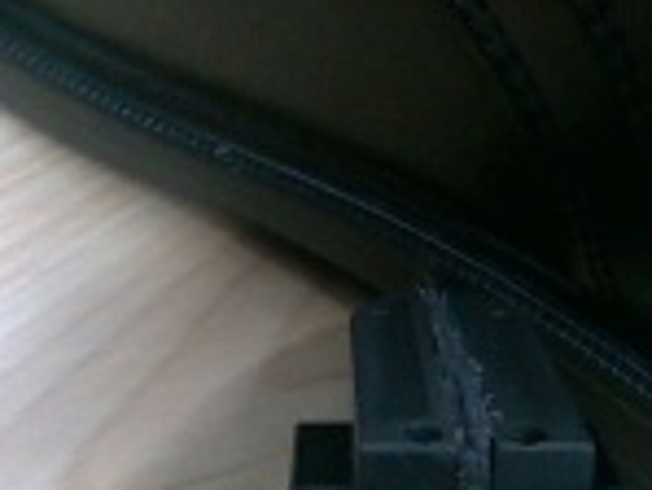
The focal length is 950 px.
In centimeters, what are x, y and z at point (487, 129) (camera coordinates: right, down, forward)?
(1.5, -1.1, 9.2)

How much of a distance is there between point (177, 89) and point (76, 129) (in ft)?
0.060

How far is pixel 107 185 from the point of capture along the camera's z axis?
0.133 meters

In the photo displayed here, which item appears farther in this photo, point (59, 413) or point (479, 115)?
point (59, 413)

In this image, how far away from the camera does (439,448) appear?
7.5 centimetres

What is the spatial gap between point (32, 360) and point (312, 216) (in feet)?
0.133

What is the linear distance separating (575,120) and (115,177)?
7.1 centimetres

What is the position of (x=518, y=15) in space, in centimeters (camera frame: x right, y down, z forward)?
(1.6, -1.9, 8.1)

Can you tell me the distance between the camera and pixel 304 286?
130mm

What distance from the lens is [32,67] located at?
12.2 centimetres

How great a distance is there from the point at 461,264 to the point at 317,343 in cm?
4.1

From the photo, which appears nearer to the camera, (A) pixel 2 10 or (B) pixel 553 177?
(B) pixel 553 177

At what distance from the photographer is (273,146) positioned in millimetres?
113

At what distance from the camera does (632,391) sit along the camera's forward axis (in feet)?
0.272

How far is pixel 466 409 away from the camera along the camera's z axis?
80 millimetres

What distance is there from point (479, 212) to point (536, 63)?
1.8cm

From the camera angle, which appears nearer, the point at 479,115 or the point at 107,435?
the point at 479,115

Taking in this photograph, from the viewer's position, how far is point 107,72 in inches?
4.75

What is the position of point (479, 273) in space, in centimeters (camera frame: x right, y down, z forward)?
(1.4, 0.3, 8.9)

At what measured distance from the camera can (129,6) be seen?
0.371ft

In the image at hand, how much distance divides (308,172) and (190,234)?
2.7 cm
